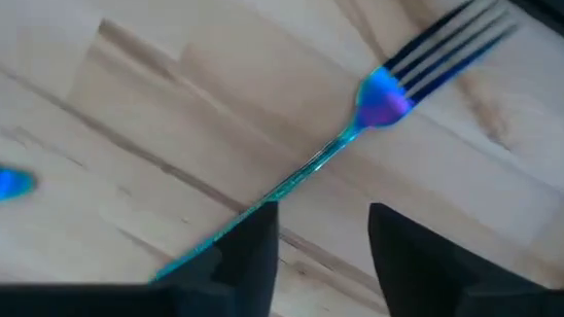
What is the depth value of the iridescent fork at column 380, row 106? Reply in plain English. -> I'd estimate 15.4 cm.
What's the depth of the surface at column 1, row 43 in this frame? Reply in plain English. -> Its depth is about 15.9 cm.
What's the z-distance of the surface at column 557, row 213 from the camera? Reply in plain English. -> Maybe 15.9 cm.
Which object, the surface at column 400, row 216 or the surface at column 497, row 148, has more distance to the camera? Reply in plain English. -> The surface at column 497, row 148, by depth.
How much is the distance from the surface at column 524, row 189 to the surface at column 557, row 213? Reply in plain English. -> roughly 2.2 cm
